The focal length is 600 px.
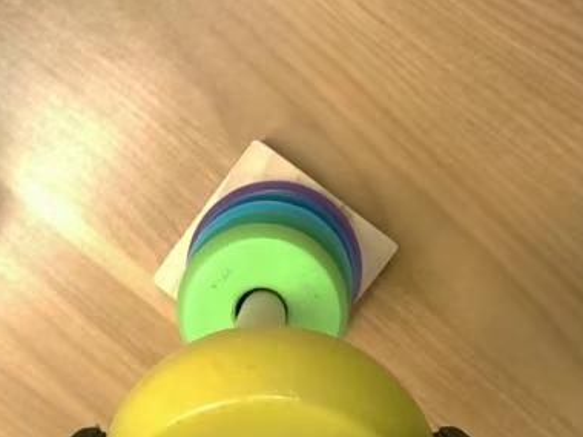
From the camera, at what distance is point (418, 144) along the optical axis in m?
0.294

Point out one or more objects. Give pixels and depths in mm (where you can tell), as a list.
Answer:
- peg (260,312): 166 mm
- purple ring (350,233)
- yellow ring (266,388)
- light green ring (293,259)

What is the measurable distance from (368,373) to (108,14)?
0.836ft

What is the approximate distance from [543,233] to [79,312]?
0.776 feet

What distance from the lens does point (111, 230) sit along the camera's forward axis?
0.296 metres

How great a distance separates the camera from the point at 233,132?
29.3cm

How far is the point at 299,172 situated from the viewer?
0.274m

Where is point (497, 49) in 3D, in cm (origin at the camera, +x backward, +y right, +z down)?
(-29.0, 9.8, -8.0)

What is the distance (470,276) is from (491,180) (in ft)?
0.160

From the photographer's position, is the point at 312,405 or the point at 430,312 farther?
the point at 430,312

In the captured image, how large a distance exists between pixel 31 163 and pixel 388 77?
0.181 m

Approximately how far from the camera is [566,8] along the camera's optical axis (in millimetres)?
289

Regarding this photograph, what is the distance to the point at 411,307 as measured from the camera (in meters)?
0.300

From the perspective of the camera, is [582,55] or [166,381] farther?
[582,55]

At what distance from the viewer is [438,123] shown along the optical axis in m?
0.293

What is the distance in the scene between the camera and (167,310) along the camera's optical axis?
11.77 inches

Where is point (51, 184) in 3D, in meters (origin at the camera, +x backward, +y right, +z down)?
(-0.294, -0.120, -0.017)
